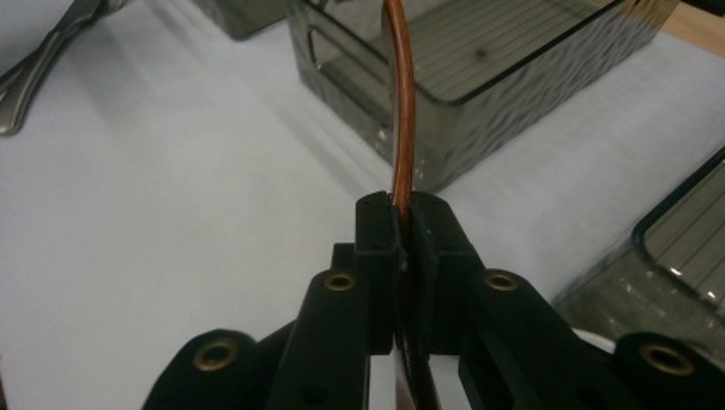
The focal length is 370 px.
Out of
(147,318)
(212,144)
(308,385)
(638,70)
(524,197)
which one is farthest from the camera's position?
(638,70)

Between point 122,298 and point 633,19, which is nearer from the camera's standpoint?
point 122,298

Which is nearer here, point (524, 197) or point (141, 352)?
point (141, 352)

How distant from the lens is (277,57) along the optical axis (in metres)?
0.306

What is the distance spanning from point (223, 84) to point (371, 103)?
135mm

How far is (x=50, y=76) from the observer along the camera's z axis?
0.305m

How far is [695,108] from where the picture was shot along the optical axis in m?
0.260

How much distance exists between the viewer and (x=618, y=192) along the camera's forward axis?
0.225 meters

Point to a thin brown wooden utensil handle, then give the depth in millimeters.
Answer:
[402,103], 96 millimeters

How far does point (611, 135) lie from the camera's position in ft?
0.818

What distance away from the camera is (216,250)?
0.699 ft

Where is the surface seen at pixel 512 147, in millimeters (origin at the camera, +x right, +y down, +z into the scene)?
(100, -38, 246)

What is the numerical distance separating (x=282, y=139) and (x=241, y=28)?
0.415ft

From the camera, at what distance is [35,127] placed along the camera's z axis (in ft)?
0.899

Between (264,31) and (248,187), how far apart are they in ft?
0.550

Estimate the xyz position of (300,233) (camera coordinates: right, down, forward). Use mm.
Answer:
(-36, 17, 217)

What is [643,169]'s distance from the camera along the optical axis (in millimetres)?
234

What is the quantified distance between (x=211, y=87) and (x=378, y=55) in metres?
0.166
